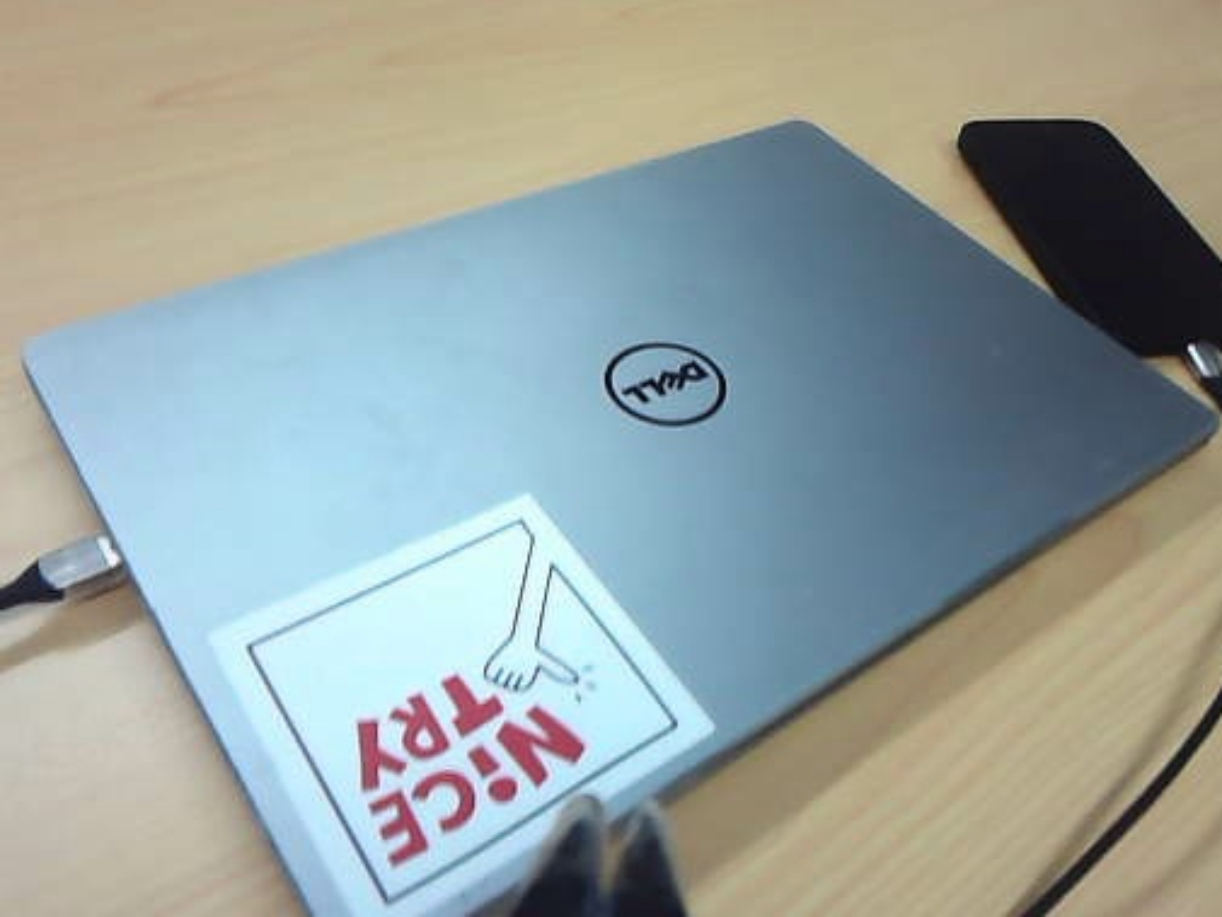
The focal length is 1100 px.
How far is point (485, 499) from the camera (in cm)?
31.4
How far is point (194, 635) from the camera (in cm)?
27.1
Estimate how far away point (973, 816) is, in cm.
28.5
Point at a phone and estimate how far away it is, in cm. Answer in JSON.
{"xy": [1119, 255], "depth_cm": 47.1}
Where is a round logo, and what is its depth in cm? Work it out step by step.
Location: (661, 383)
Opposite edges: (606, 383), (724, 383)
Size in the image = 724 − 606 = 118 px
Physical size ≈ 3.9 cm
Depth = focal length × physical size ÷ size in the image = 1100 × 3.9 ÷ 118 = 36.4 cm
